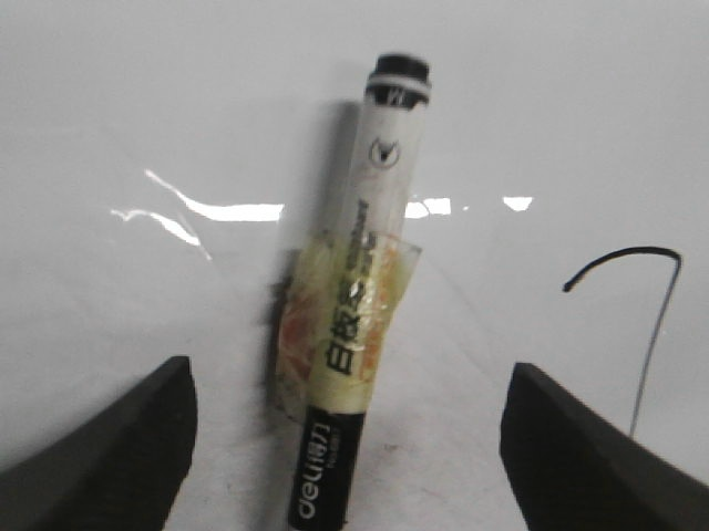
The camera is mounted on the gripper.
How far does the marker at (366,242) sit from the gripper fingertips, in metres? 0.034 m.
